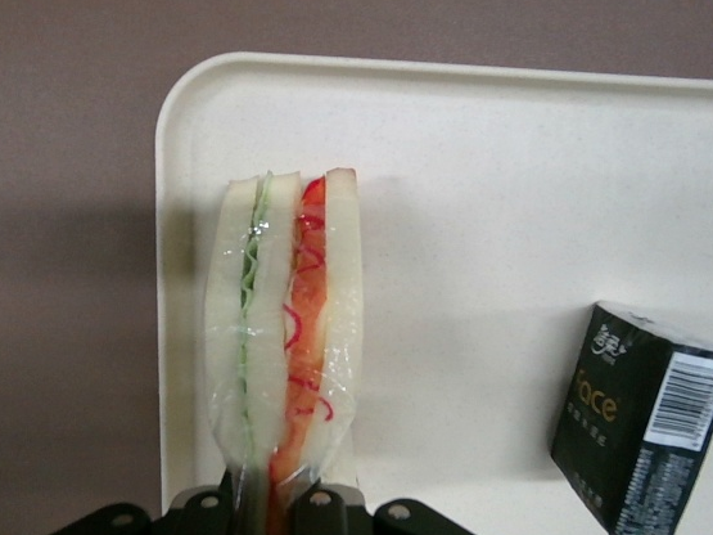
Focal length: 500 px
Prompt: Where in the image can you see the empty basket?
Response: not in this picture

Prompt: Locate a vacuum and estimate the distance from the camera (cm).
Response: no vacuum visible

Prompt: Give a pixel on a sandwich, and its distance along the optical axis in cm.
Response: (287, 338), 13cm

